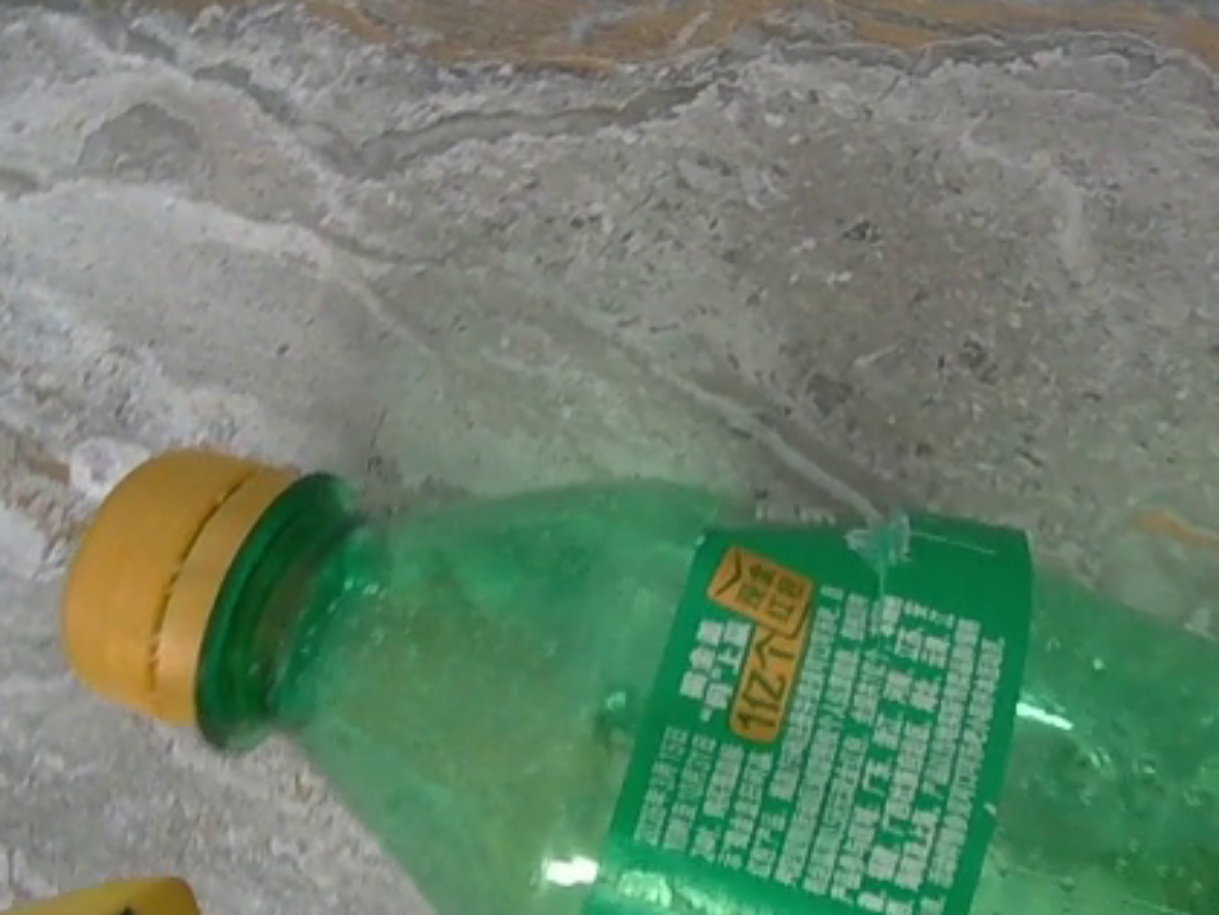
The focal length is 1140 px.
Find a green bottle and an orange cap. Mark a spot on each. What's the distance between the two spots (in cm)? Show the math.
Green bottle: pixel (861, 820), depth: about 9.4 cm
Orange cap: pixel (154, 554), depth: about 11.4 cm
Gap in the image plane: about 7.3 cm
Depth gap = 11.4 - 9.4 = 2.0 cm
Straight-line distance = sqrt(gap in the image plane^2 + depth gap^2) = sqrt(7.3^2 + 2.0^2) = 7.6 cm
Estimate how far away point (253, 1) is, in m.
0.153
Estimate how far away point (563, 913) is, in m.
0.099
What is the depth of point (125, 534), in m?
0.115
